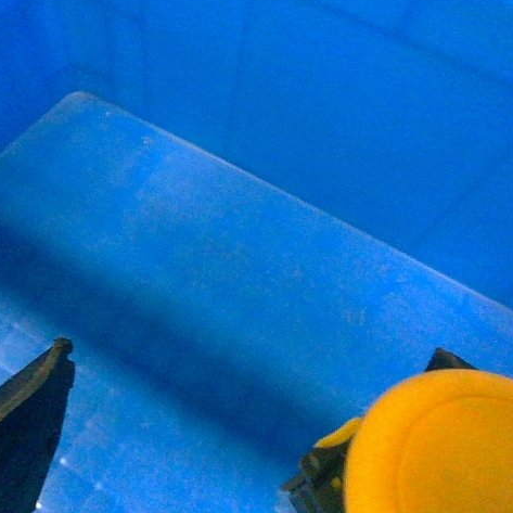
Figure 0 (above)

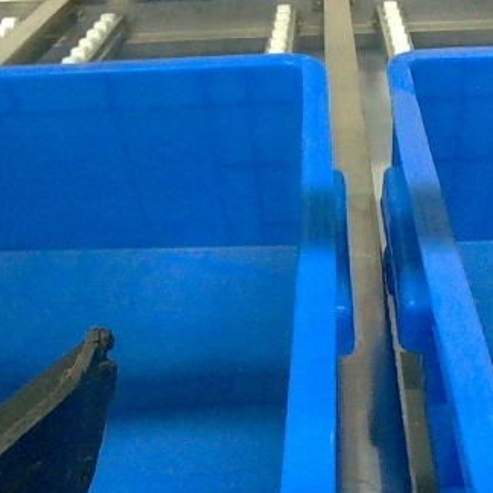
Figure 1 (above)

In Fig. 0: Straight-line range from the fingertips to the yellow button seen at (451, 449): 4.6 centimeters.
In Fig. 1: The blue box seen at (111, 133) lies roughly 35.9 centimeters from the fingertips.
